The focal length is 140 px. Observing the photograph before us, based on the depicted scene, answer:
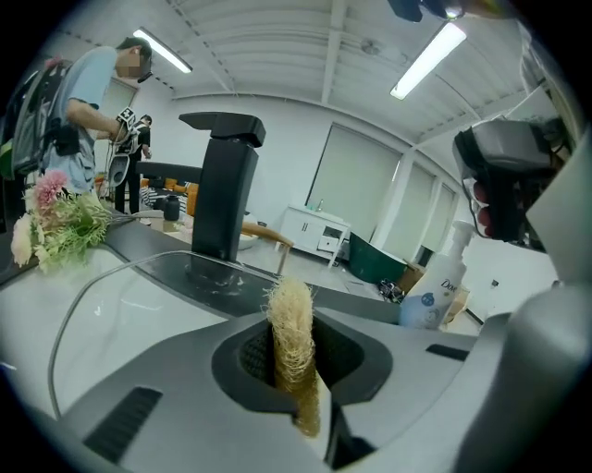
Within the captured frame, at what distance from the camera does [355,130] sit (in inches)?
84.79

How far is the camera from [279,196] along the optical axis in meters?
2.507

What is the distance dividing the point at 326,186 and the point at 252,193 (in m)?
1.393

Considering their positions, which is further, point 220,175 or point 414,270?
point 414,270

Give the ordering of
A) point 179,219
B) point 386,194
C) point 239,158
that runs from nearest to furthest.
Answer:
point 239,158
point 179,219
point 386,194

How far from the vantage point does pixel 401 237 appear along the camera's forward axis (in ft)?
8.401

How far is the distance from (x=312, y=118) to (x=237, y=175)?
297.3cm

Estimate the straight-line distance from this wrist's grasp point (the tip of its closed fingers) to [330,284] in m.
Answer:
1.830

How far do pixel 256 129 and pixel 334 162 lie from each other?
275.9 centimetres

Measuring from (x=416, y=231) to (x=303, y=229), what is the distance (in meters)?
2.565

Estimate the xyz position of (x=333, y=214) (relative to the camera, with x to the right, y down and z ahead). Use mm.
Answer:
(737, -461, 2652)

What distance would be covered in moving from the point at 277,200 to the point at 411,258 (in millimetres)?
3236

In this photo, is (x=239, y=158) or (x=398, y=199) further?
(x=398, y=199)

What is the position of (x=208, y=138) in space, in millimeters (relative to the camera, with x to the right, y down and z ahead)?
(-1812, -2089, 2239)

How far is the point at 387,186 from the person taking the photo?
8.028 ft

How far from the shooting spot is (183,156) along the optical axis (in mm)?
2340

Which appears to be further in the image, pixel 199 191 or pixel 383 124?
pixel 383 124

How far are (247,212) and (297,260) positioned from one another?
120.2 cm

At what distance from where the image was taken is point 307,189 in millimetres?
2481

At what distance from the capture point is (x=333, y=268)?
2.283m

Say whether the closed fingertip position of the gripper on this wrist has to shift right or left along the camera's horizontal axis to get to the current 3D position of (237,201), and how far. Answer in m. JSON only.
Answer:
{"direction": "left", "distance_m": 0.064}

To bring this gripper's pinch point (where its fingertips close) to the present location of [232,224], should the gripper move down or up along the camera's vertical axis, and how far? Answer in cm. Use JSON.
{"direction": "up", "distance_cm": 6.7}

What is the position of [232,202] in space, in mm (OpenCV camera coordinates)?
(-59, -33, 122)

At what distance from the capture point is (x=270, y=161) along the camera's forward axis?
235.4cm

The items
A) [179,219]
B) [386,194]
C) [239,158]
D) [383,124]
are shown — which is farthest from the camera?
[386,194]

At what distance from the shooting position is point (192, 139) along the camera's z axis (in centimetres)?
224.2

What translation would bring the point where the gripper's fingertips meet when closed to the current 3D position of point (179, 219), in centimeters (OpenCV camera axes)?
(-100.5, -21.6, 88.0)
